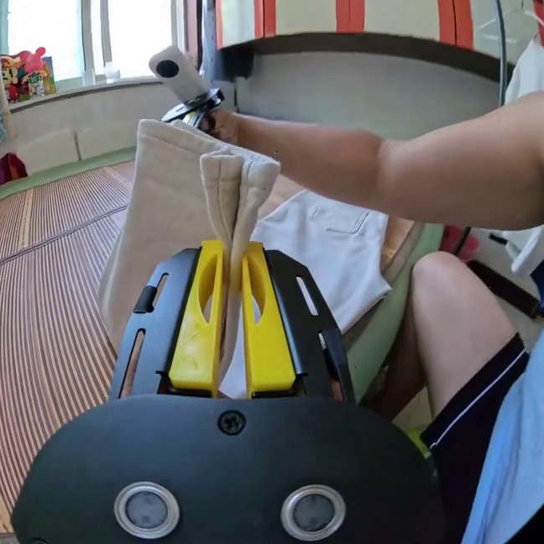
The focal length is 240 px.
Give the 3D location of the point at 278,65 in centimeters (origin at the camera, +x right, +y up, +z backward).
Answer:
(17.3, 212.9, -189.2)

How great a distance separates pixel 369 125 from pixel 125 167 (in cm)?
201.4

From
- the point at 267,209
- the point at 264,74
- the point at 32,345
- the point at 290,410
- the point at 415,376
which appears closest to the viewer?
the point at 290,410

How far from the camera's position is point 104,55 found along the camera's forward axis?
1.284 metres

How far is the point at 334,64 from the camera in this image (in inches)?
62.17

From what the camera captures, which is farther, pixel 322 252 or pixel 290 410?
pixel 322 252

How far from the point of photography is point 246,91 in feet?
7.604

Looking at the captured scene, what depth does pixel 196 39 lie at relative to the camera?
5.516 ft

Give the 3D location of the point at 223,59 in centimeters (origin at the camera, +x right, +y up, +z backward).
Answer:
(-37.2, 204.4, -165.4)

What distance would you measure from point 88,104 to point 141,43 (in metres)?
1.096

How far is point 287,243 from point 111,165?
58.57 inches

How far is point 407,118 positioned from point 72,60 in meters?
3.107

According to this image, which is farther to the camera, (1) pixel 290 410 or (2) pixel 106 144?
(2) pixel 106 144

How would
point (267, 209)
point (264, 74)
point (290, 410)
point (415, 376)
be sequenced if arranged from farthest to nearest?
point (264, 74)
point (267, 209)
point (415, 376)
point (290, 410)

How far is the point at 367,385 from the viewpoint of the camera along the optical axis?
512mm

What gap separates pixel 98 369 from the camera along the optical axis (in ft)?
1.156

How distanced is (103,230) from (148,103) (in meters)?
1.865

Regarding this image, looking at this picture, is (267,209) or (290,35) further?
(290,35)

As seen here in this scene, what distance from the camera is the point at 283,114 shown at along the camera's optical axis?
2.225 metres

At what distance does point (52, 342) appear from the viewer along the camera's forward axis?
1.178 feet

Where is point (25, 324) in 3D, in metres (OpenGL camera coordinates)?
(-0.584, -0.158, -0.363)

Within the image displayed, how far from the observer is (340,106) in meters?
1.808

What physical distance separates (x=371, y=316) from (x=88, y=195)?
132.4cm
